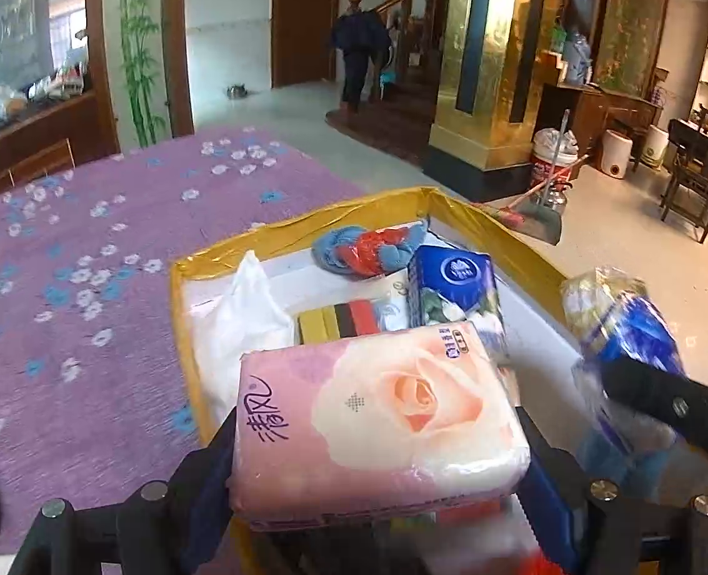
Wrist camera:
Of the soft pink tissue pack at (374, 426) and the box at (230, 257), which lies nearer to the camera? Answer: For the soft pink tissue pack at (374, 426) versus the box at (230, 257), closer to the camera is the soft pink tissue pack.
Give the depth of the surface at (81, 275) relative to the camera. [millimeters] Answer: The surface at (81, 275) appears at a camera distance of 312 mm.
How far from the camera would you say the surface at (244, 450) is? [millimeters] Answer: In camera coordinates, the surface at (244, 450) has a depth of 87 mm.
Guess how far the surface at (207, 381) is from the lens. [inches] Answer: The range from the camera to the surface at (207, 381) is 7.7 in.
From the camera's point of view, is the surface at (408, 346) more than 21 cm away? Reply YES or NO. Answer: NO
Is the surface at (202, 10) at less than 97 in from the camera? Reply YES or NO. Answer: NO
